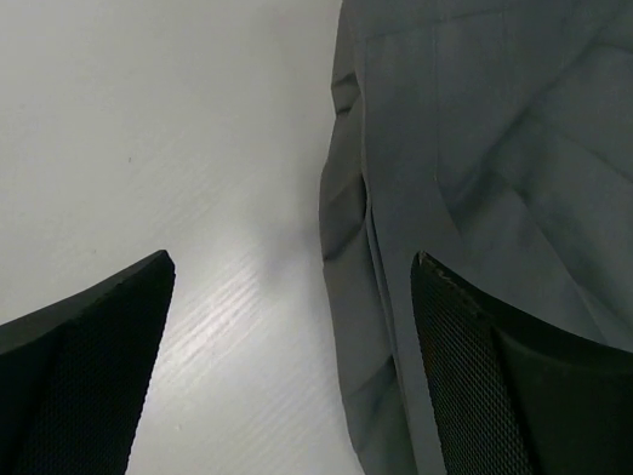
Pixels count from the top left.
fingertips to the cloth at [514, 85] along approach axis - 137 millimeters.
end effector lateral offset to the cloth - 119 millimeters to the right.
